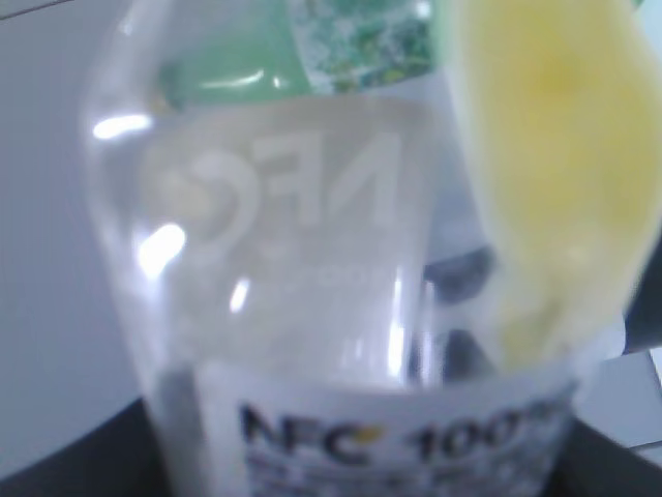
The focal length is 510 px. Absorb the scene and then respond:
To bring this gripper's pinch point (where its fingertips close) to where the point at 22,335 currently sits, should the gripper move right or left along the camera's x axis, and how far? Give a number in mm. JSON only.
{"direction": "left", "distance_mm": 167}

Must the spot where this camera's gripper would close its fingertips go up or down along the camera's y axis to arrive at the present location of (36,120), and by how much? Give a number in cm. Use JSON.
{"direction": "up", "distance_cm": 9.2}

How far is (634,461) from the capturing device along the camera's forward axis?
0.229ft

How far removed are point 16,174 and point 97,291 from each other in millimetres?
74

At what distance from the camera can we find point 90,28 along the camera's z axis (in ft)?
0.87

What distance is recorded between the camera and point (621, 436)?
1.069ft

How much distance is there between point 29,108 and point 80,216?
62 mm

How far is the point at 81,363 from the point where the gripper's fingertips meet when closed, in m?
0.21

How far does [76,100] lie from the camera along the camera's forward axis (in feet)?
0.88

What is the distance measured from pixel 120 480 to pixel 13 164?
0.26 m

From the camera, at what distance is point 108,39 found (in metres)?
0.27

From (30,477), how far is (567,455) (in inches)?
2.77

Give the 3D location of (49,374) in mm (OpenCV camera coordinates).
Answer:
(-151, 74, 272)

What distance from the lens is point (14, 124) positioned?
267 millimetres

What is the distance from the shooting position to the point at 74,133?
10.53 inches

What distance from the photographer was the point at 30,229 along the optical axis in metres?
0.27

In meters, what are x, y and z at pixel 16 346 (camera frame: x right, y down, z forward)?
(-0.169, 0.060, 0.272)

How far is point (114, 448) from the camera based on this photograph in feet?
0.23

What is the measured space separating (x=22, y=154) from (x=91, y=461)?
0.816 ft

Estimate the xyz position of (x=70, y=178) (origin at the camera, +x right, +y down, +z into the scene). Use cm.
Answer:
(-13.8, -2.9, 26.8)

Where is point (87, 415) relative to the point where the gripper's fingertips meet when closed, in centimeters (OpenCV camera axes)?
(-13.3, 6.4, 15.3)

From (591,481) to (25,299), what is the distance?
0.28 m
